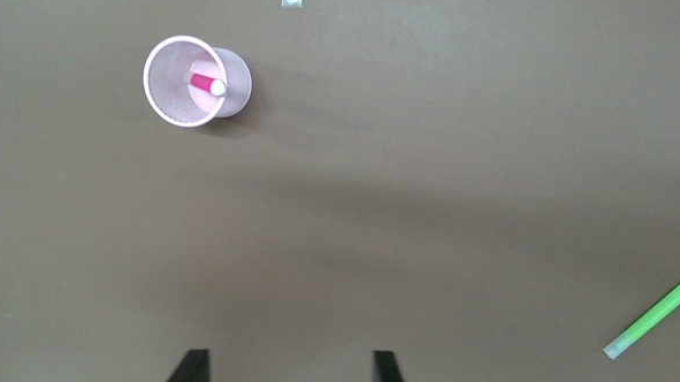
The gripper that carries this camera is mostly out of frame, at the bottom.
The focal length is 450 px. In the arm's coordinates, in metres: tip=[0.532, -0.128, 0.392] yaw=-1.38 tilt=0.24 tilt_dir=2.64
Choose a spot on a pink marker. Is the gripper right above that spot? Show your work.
Pink marker: pixel (214, 86)
Where the gripper would land: (361, 165)
Error right in the image: about -0.136 m
Error up in the image: about 0.099 m
Image right, in the arm's axes = (cos(yaw), sin(yaw)) = (cos(-1.38), sin(-1.38)) = (0.190, -0.982)
Image up, in the arm's axes = (-sin(yaw), cos(yaw)) = (0.982, 0.190)
Move = error right * image right + error up * image up = -0.136 * (0.190, -0.982) + 0.099 * (0.982, 0.190) = (0.071, 0.152) m
New position = tip + move = (0.532, -0.128) + (0.071, 0.152) = (0.603, 0.024) m
Distance to move = sqrt(0.071^2 + 0.152^2) = 0.168 m
Lined up (within 0.02 m)? 0.168 >= 0.02, so no
